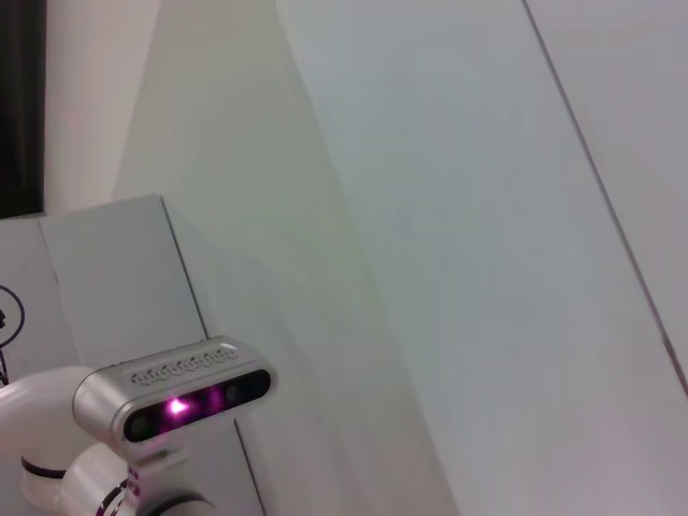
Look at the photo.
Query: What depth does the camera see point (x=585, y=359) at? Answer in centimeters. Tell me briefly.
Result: The distance between the lens and point (x=585, y=359) is 61.1 cm.
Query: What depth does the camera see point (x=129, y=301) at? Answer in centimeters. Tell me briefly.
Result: The distance between the lens and point (x=129, y=301) is 175.5 cm.
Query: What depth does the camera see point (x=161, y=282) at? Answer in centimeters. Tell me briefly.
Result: The distance between the lens and point (x=161, y=282) is 177.9 cm.
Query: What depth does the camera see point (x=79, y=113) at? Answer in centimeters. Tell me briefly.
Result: The distance between the lens and point (x=79, y=113) is 237.1 cm.
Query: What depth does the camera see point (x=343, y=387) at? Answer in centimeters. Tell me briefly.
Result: The distance between the lens and point (x=343, y=387) is 120.8 cm.
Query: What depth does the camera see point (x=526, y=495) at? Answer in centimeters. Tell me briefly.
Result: The distance between the lens and point (x=526, y=495) is 71.4 cm.
